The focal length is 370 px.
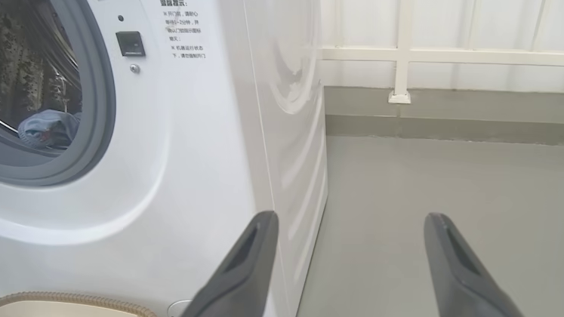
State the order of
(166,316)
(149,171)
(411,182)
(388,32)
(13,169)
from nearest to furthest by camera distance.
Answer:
(149,171)
(13,169)
(166,316)
(411,182)
(388,32)

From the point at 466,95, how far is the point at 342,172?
59.8 cm

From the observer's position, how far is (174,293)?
51.8cm

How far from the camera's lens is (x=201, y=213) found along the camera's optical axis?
0.43 metres

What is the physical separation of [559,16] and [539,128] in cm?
34.5

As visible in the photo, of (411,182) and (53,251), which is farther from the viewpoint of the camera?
(411,182)

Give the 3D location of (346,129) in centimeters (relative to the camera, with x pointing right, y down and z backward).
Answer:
(20.7, -9.7, -120.7)

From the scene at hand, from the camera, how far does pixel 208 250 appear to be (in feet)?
1.50

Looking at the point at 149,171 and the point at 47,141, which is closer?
the point at 149,171

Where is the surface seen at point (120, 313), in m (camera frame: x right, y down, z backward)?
(-0.220, 0.213, -0.527)

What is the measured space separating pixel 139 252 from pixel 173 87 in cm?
23.7

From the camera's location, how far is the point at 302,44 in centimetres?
57.1

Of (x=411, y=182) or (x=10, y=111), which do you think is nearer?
(x=10, y=111)

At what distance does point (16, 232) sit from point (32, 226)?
0.83 inches

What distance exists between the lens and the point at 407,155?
41.91 inches

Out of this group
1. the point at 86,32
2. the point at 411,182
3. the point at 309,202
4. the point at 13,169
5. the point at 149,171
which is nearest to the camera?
the point at 86,32

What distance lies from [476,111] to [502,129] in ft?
0.35

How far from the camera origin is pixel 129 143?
1.412 feet

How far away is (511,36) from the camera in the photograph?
1101mm

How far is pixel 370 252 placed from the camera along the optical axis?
740 millimetres

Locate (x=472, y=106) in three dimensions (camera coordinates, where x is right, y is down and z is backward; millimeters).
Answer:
(624, -176, -1166)

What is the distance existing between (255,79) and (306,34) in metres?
0.24

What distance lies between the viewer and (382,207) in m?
0.86
